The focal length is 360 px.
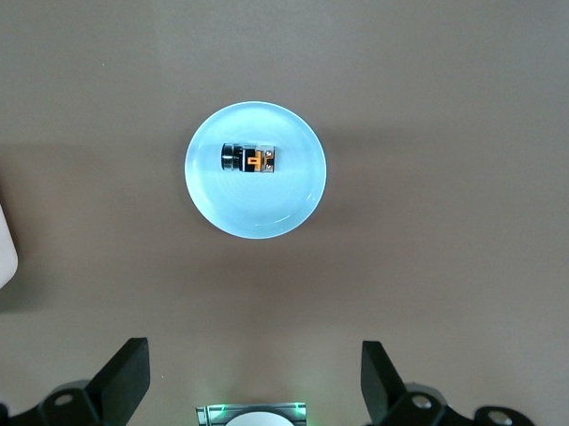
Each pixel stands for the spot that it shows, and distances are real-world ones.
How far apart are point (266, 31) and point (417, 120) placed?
0.731 feet

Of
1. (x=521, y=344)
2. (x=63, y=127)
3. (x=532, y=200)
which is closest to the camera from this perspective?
(x=63, y=127)

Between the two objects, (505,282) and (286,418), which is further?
(286,418)

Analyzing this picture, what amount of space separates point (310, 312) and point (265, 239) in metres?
0.146

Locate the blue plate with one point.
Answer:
[290,198]

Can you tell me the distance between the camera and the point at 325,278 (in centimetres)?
55.6

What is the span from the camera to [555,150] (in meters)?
0.497

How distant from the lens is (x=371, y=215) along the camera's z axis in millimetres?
523

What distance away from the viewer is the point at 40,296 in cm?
55.4

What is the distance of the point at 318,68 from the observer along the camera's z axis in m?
0.452

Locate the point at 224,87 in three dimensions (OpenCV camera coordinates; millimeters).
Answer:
(-76, -158, 457)

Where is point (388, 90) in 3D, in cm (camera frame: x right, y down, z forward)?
(13.2, -15.7, 46.4)

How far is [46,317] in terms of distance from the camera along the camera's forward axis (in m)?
0.568

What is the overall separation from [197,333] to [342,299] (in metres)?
0.242

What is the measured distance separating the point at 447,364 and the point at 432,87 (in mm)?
465

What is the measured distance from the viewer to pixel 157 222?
517 millimetres

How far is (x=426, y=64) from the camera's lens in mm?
454

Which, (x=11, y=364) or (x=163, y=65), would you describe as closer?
(x=163, y=65)
